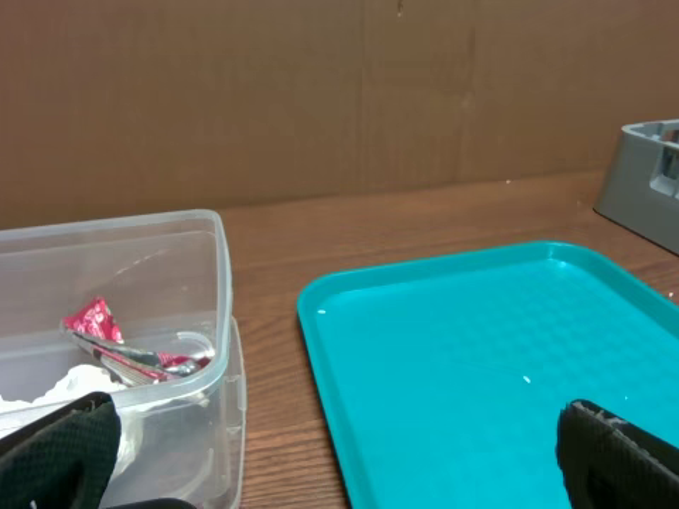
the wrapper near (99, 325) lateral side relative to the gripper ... left
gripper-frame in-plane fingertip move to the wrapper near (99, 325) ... left by 173 mm and down by 118 mm
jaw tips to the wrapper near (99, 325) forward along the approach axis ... 202 mm
